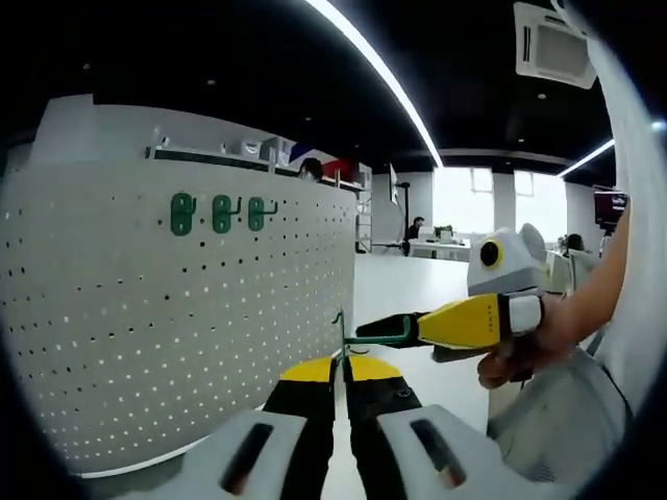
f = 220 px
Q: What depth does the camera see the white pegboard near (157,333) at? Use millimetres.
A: 166 millimetres
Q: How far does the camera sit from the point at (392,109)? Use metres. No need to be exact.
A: 2.90 metres
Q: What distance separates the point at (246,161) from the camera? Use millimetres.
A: 2381 millimetres
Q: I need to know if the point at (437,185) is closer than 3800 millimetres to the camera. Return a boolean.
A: false
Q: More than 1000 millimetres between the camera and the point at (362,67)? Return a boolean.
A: true
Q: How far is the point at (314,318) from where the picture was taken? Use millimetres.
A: 399 millimetres
